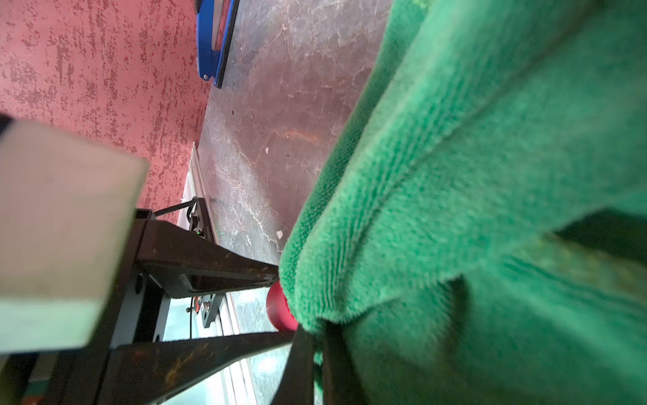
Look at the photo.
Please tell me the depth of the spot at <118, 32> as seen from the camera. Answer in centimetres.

40.6

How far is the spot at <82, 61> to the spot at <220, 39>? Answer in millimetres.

268

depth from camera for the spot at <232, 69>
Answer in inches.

13.5

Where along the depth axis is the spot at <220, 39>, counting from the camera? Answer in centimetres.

36.4

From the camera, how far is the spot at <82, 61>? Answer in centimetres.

40.3

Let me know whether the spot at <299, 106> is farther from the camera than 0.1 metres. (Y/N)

Y

